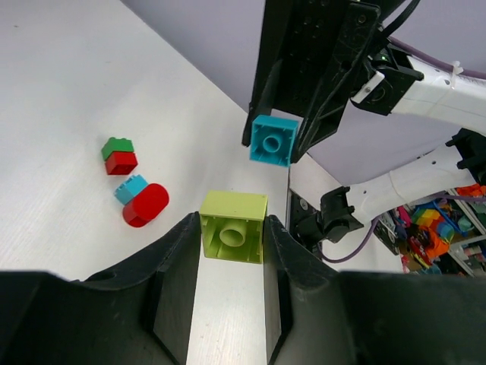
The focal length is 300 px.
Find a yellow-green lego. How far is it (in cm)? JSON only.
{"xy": [231, 216], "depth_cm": 13.6}
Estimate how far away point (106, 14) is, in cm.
54.3
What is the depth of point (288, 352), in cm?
7.1
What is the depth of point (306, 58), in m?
0.25
